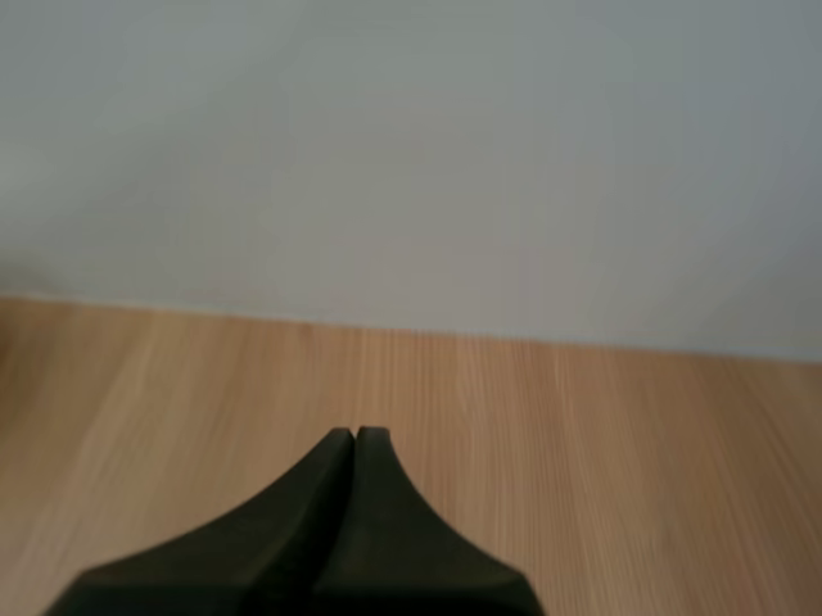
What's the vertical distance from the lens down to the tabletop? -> It's 13.3 inches up.
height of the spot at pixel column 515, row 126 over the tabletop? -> It's 7.8 inches up.
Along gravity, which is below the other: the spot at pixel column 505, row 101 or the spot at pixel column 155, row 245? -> The spot at pixel column 155, row 245 is lower.
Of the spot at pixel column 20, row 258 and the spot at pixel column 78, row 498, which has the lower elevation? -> It's the spot at pixel column 78, row 498.
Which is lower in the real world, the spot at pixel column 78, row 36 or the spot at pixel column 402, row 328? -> It's the spot at pixel column 402, row 328.
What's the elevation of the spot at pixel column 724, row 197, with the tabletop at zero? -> It's 6.3 inches up.
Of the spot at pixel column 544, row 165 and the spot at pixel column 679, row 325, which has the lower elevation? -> It's the spot at pixel column 679, row 325.
